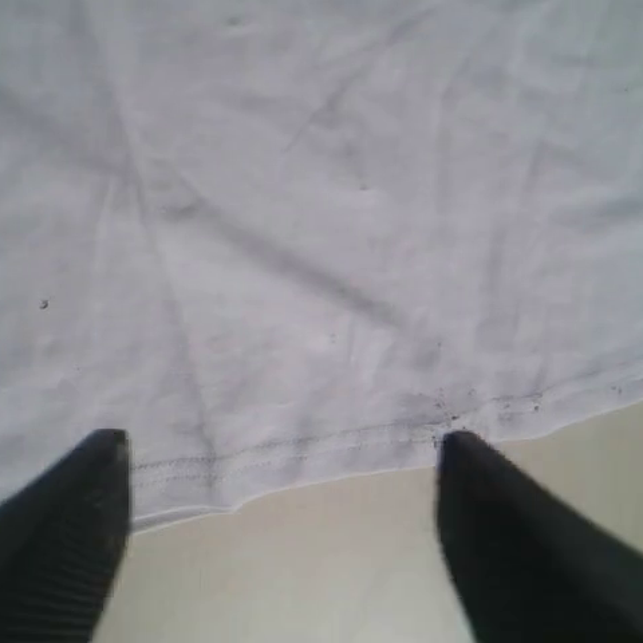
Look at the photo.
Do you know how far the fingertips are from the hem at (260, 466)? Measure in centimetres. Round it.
15 centimetres
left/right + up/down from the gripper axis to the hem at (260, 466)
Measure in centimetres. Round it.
left by 1 centimetre; down by 9 centimetres
